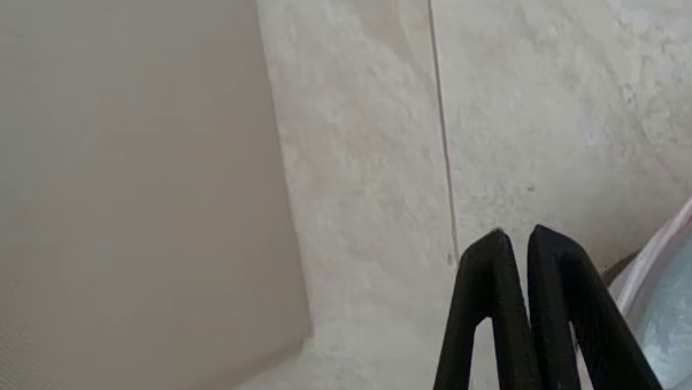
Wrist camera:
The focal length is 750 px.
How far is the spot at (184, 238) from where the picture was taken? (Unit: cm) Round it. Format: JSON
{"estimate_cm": 42}
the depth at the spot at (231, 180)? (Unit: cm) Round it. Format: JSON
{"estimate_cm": 55}
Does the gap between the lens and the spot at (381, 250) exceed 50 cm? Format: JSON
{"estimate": true}
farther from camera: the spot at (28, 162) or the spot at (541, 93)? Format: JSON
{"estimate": "spot at (541, 93)"}
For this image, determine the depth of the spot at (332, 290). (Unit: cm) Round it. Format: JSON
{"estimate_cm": 72}
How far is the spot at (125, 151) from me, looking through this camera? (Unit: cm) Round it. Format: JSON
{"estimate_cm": 37}
